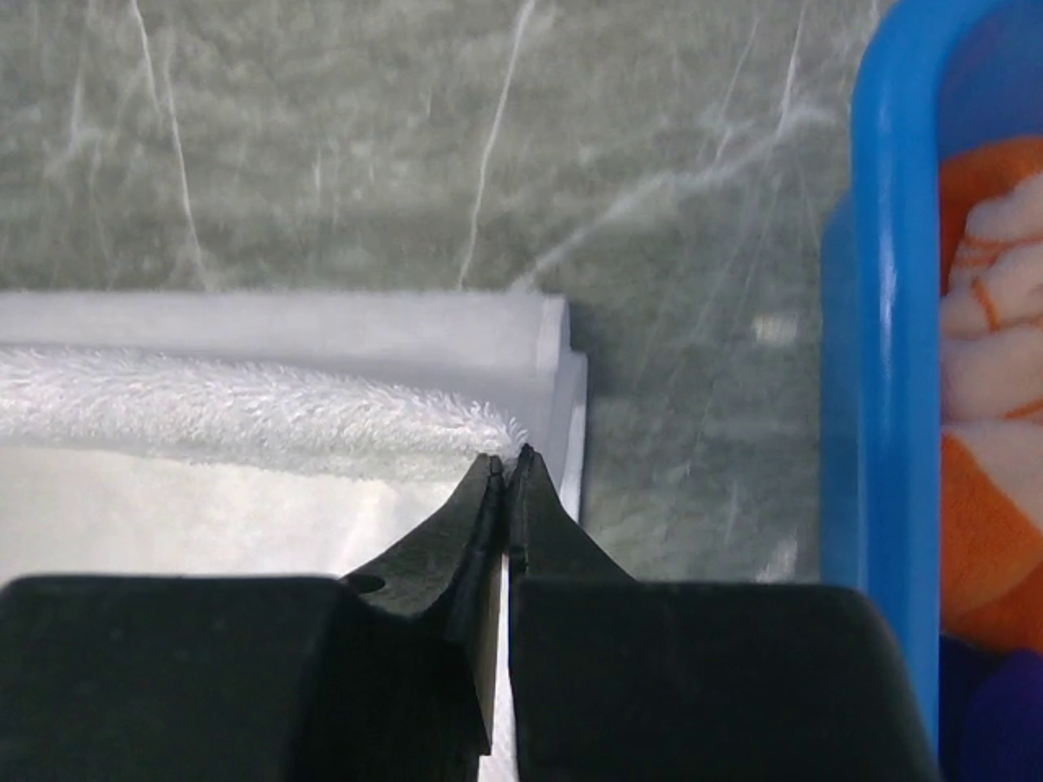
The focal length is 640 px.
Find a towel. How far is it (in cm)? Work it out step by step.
Position in the image: (994, 183)
Edge pixels: (991, 145), (991, 650)
Span in the image = 650 - 145 = 505 px
Real span ~ 17.4 cm
Distance from the camera = focal length * real span / span in the image = 640 * 17.4 / 505 = 22.1 cm
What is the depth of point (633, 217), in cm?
27.6
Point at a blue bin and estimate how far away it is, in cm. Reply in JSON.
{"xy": [980, 64], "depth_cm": 17.3}
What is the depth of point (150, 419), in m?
0.196
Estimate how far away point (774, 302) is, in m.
0.272
